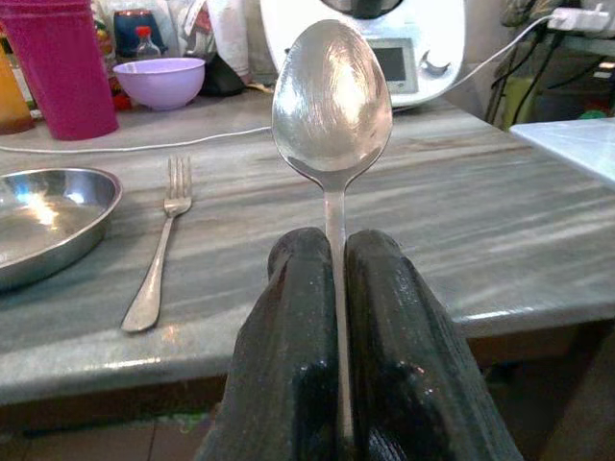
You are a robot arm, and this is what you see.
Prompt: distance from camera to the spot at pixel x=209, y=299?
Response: approximately 23.5 cm

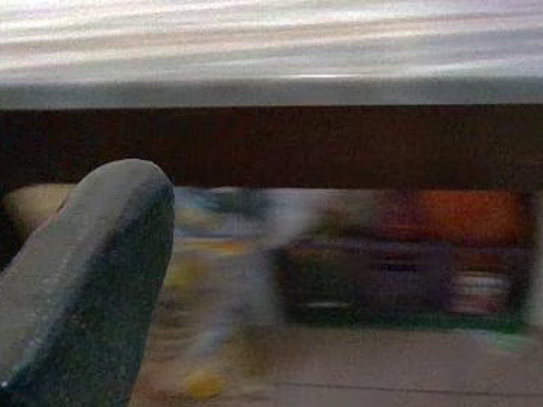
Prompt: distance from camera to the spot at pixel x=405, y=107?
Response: approximately 27.6 cm

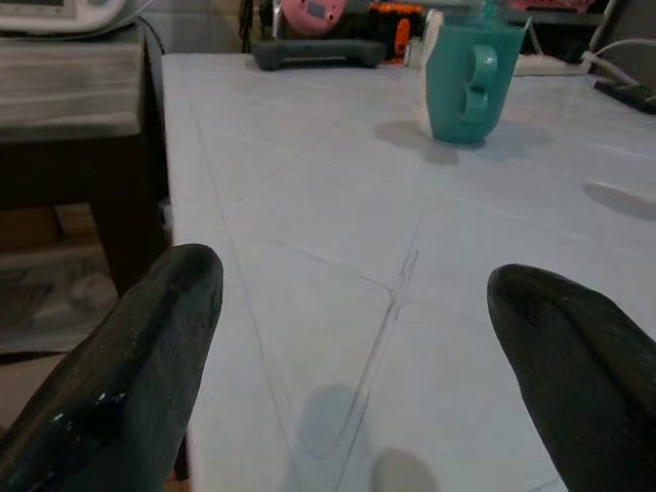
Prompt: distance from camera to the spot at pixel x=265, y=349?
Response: approximately 16.4 cm

